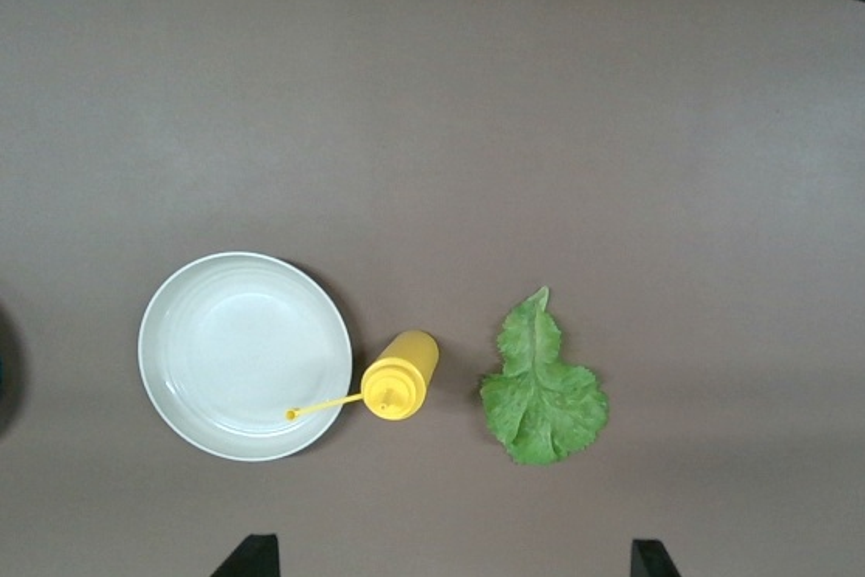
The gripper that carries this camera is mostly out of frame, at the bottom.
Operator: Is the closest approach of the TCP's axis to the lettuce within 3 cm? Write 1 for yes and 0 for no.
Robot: 0
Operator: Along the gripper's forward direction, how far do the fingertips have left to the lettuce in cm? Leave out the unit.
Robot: 40.1
